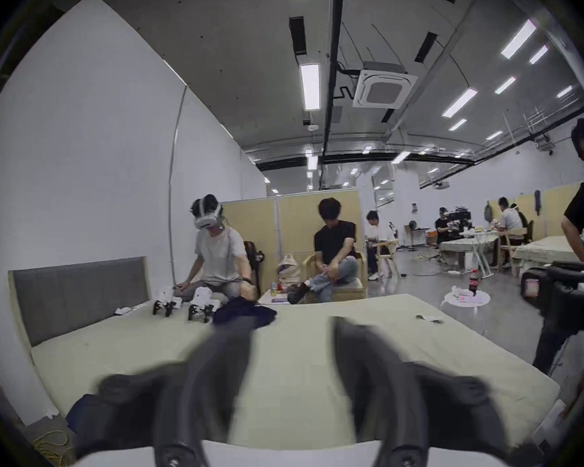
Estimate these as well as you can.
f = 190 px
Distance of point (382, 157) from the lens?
21 feet.

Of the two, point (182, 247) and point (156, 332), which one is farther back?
Point (182, 247).

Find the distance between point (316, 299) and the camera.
5 feet.

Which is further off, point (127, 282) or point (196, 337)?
Point (127, 282).

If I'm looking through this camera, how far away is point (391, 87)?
8 feet.

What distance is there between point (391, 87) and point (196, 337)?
13 feet.

